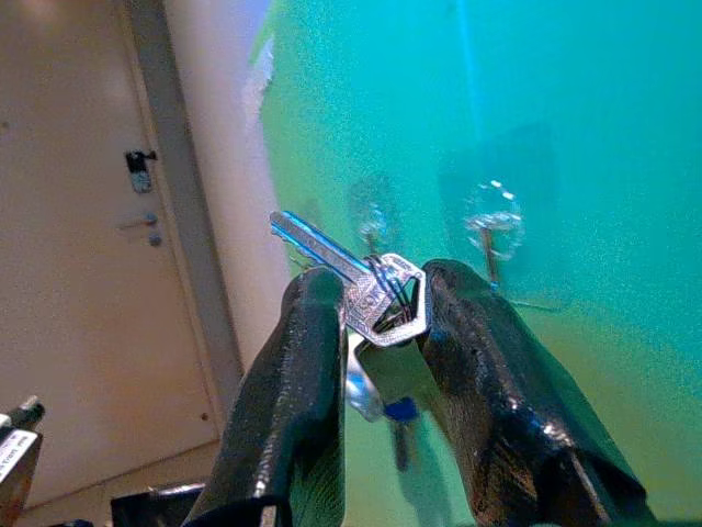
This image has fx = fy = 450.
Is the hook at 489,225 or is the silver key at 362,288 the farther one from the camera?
The hook.
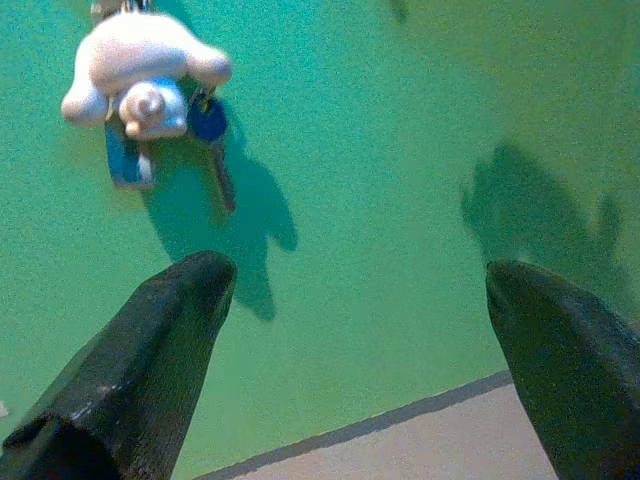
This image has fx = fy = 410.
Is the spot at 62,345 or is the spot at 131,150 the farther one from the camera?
The spot at 62,345.
